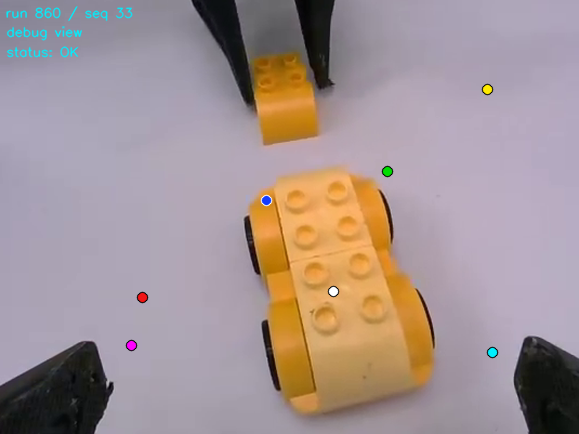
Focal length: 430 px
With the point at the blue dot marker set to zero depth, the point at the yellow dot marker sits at 69 millimetres.
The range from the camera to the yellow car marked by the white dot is 145 millimetres.
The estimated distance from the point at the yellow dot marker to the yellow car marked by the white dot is 175 millimetres.
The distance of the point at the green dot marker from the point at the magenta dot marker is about 146 millimetres.
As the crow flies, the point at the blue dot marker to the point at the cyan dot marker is 111 millimetres.
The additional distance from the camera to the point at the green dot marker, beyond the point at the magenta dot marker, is 37 millimetres.
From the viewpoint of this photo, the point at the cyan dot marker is 169 millimetres away.
